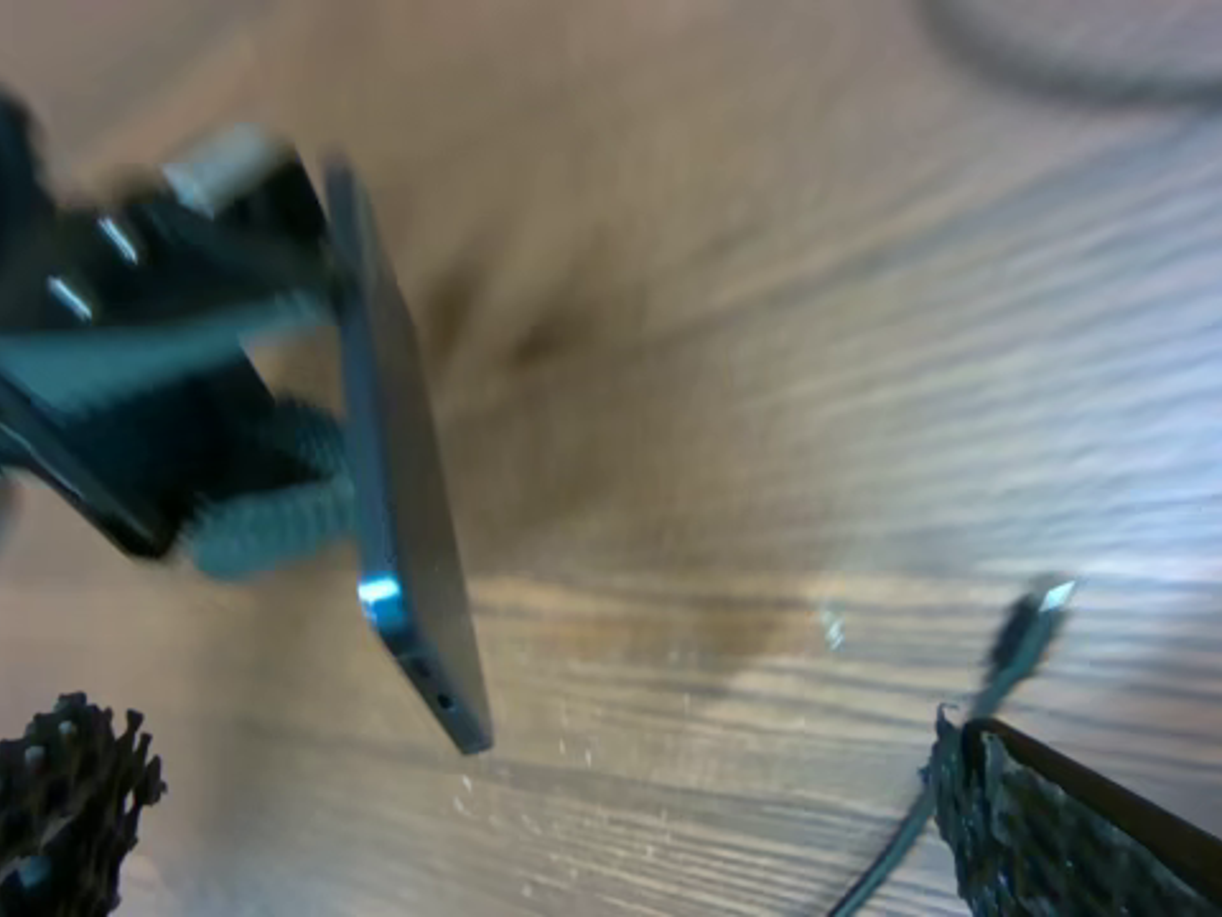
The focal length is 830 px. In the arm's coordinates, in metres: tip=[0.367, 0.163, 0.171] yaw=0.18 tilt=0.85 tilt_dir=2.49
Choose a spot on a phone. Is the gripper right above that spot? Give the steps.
Phone: pixel (411, 587)
Going straight down, the gripper lands at: (936, 658)
Gap right in the image ≈ -0.055 m
Gap up in the image ≈ 0.019 m
Image right, in the arm's axes = (cos(yaw), sin(yaw)) = (cos(0.18), sin(0.18)) = (0.984, 0.179)
Image up, in the arm's axes = (-sin(yaw), cos(yaw)) = (-0.179, 0.984)
Move = gap right * image right + gap up * image up = -0.055 * (0.984, 0.179) + 0.019 * (-0.179, 0.984) = (-0.058, 0.009) m
Goal = tip + move = (0.367, 0.163) + (-0.058, 0.009) = (0.309, 0.172) m
Length of the move = sqrt((-0.058)^2 + 0.009^2) = 0.059 m
Lined up (within 0.02 m)? 0.059 >= 0.02, so no
